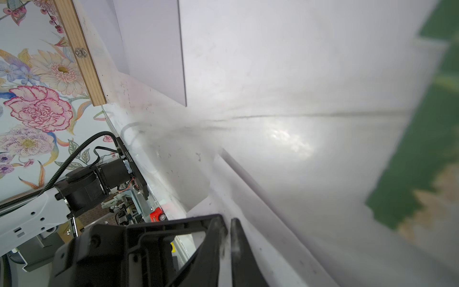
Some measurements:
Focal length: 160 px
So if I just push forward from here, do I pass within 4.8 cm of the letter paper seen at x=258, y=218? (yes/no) yes
